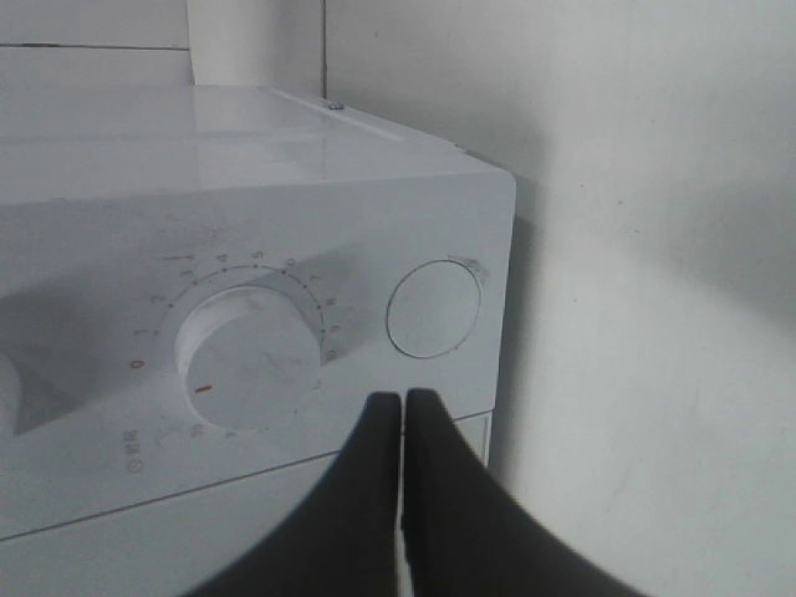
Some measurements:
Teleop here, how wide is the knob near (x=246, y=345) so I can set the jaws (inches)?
1.4 inches.
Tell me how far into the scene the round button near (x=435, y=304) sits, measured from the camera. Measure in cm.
20.3 centimetres.
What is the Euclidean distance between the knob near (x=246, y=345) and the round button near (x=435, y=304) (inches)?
2.6 inches.
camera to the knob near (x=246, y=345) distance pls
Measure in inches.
6.4 inches.
